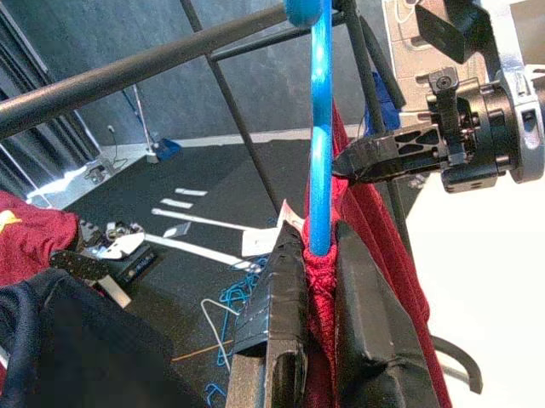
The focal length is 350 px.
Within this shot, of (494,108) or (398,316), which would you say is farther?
(494,108)

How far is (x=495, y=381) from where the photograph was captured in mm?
823

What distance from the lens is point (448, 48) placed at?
0.232 metres

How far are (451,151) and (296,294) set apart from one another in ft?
0.584

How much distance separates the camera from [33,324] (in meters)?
0.259

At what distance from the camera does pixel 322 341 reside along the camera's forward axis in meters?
0.076

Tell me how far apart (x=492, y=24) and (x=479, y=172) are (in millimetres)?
84

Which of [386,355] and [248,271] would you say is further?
[248,271]

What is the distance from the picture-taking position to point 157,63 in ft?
0.920

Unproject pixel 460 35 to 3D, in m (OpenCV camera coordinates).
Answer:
(0.115, -0.104, 0.212)

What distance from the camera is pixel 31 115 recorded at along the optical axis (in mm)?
218

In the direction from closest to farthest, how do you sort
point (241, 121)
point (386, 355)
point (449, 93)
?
point (386, 355) → point (449, 93) → point (241, 121)

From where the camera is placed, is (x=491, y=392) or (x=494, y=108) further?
(x=491, y=392)

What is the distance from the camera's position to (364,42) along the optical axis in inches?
20.94

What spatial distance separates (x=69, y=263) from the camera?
1009mm

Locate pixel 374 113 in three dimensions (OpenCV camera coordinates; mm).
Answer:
(175, -159, 608)

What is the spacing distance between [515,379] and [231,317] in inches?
30.81

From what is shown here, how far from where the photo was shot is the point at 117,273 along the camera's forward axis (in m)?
1.410

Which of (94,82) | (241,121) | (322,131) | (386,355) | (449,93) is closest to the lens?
(386,355)

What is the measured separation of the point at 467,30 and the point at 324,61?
0.589ft

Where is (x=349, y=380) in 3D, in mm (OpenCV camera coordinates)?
(13, 32, 62)

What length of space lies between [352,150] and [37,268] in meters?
1.142
